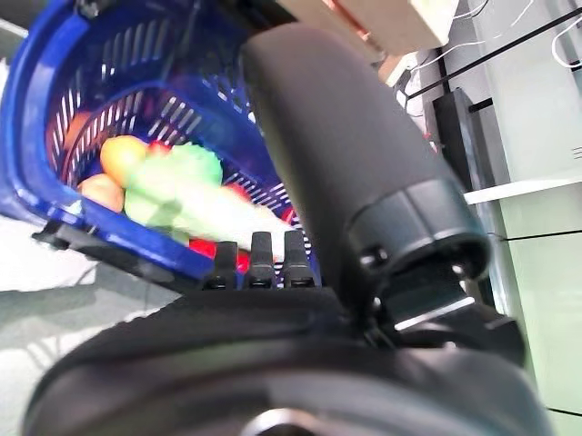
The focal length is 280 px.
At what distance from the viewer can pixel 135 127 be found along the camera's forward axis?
0.462 meters

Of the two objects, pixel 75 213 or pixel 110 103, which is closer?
pixel 75 213

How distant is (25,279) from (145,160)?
0.245 metres

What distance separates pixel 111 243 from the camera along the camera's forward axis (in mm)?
198

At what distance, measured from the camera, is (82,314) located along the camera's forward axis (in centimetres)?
43.7

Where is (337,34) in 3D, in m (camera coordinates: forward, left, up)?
(0.319, -0.057, 0.202)

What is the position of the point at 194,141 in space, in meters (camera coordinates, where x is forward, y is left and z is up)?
(0.480, 0.162, 0.121)

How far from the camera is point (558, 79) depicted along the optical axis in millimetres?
1016

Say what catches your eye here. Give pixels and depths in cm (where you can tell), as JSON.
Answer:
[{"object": "basket", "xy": [55, 82], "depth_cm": 20.5}, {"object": "cabbage", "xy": [209, 204]}]

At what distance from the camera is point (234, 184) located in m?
0.527

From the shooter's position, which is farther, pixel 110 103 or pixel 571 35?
pixel 571 35

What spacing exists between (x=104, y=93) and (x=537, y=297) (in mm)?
1755

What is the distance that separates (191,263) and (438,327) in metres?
0.215

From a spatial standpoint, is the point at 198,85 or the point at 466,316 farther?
the point at 198,85

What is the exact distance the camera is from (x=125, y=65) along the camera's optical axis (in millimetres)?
328

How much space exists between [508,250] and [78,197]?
1.724 metres

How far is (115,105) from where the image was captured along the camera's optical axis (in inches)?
14.86

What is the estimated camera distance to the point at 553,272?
1246 mm
